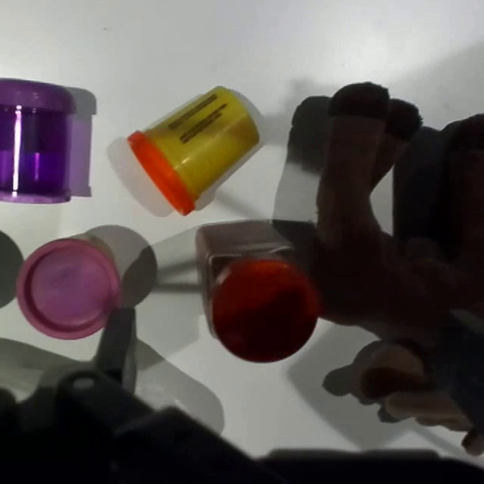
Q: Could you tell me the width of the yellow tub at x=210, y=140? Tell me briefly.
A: That'd be about 3.9 centimetres.
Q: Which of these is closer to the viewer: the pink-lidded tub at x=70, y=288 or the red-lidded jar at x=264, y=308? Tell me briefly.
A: The red-lidded jar.
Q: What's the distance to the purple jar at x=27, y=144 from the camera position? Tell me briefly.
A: I'd estimate 27.4 centimetres.
